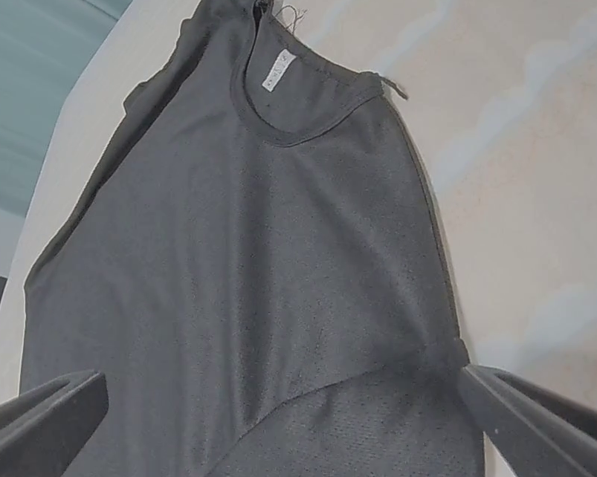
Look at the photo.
Input: please estimate depth for the spot at <113, 274>
Output: 348 millimetres.
Input: the depth at the spot at <488, 389>?
Output: 83 millimetres.
Input: Which is nearest the camera out of the spot at <40, 325> and the spot at <462, 56>?
Output: The spot at <462, 56>.
Input: Looking at this photo, would you say the spot at <331, 154> is nearer to the camera than the spot at <93, 455>?
Output: Yes.
Input: Depth estimate for the spot at <274, 409>, please.
Output: 171 millimetres.
Input: In the actual world, the spot at <274, 409> is how far from the spot at <462, 56>?
Output: 186 millimetres.
